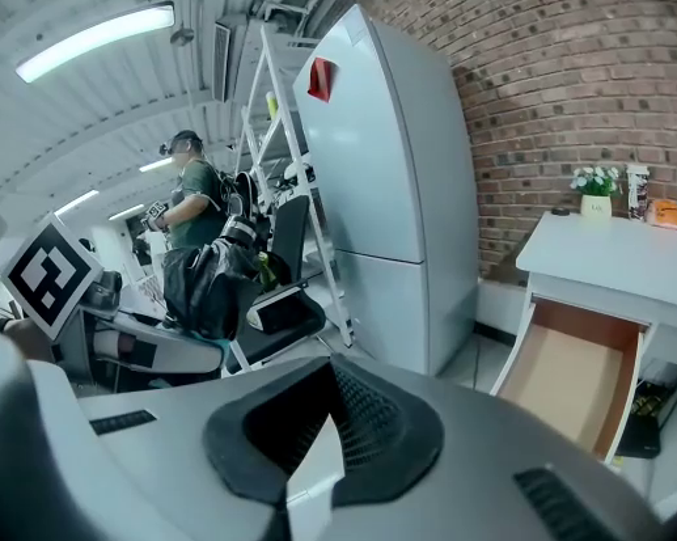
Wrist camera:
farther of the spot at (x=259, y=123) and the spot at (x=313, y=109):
The spot at (x=259, y=123).
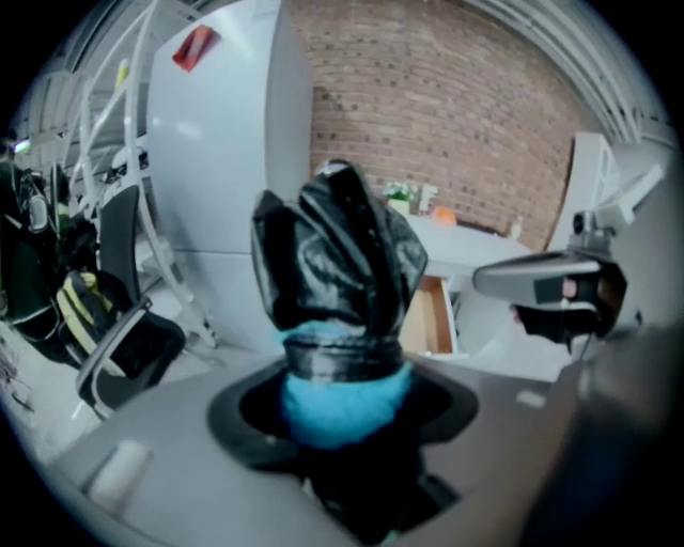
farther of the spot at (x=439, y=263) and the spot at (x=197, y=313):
The spot at (x=197, y=313).
